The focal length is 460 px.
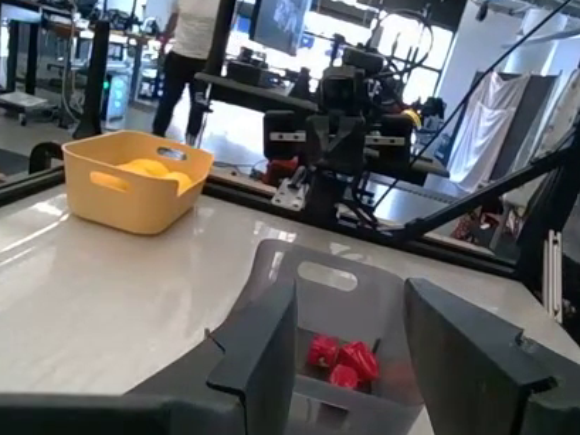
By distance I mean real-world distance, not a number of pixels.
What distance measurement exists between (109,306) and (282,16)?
1.348 meters

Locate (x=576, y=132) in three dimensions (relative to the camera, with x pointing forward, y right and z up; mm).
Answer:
(697, 447, 133)

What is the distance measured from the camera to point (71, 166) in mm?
533

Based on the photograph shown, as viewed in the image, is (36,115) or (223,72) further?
(36,115)

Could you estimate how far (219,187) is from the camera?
0.791 metres

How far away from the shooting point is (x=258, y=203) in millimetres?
764

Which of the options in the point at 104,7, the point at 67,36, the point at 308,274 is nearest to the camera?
the point at 308,274

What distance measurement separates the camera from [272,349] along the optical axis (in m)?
0.074

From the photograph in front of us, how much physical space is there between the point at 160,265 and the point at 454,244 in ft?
1.648

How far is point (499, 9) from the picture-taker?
13.712 feet

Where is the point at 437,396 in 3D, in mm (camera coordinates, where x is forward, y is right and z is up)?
(85, 28, -34)

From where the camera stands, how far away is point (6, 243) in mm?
463

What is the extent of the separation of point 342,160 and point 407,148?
9.1 centimetres

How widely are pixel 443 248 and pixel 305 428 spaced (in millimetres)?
561

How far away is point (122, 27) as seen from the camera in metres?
4.093

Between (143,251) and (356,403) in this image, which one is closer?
(356,403)

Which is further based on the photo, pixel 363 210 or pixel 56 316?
pixel 363 210

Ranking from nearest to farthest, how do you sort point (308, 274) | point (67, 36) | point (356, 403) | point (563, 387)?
point (563, 387)
point (356, 403)
point (308, 274)
point (67, 36)

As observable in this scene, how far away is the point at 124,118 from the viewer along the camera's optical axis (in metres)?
4.318

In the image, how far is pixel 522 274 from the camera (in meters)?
0.749

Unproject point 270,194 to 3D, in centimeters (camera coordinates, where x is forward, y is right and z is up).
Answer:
(80.7, -3.3, 3.9)

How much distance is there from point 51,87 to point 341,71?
476.4cm

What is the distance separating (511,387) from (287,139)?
0.548 m
